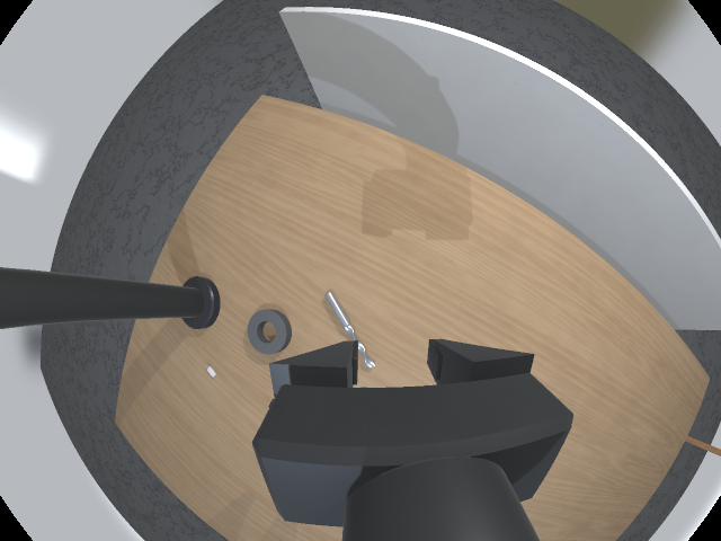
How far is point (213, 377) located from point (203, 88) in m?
2.701

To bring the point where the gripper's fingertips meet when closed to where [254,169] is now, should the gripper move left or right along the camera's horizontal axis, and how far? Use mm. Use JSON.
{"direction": "left", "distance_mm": 208}

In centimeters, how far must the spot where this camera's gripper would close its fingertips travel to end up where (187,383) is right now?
44.7

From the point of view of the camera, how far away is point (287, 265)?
38.4 cm

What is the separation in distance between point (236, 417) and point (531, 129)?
0.712 meters

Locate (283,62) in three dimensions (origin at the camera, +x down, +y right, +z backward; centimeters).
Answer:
(-173.0, -64.2, -165.7)

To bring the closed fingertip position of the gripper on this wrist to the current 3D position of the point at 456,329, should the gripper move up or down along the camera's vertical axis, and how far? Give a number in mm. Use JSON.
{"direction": "down", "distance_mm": 32}

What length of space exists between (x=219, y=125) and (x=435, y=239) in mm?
2078

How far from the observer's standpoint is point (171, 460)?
373mm

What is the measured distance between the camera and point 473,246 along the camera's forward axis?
346mm

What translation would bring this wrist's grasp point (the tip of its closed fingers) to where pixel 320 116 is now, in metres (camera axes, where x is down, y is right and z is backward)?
(-0.324, -0.091, -0.267)

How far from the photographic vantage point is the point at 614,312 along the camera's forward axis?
29.1 centimetres

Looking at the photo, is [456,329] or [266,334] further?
[266,334]

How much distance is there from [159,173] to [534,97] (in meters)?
2.516

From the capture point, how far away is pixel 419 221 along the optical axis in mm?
363

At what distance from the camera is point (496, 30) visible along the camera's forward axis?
1425 mm

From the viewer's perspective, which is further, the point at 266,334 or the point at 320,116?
the point at 320,116

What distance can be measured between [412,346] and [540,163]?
430mm

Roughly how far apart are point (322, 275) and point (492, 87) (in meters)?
0.411

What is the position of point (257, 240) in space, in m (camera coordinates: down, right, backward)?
(-0.048, -0.165, -0.398)

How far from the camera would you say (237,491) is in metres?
0.344

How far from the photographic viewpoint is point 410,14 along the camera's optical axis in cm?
157.1

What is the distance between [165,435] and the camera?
38.3 cm

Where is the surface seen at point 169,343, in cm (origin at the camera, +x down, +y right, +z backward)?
(14.0, -36.9, -40.4)
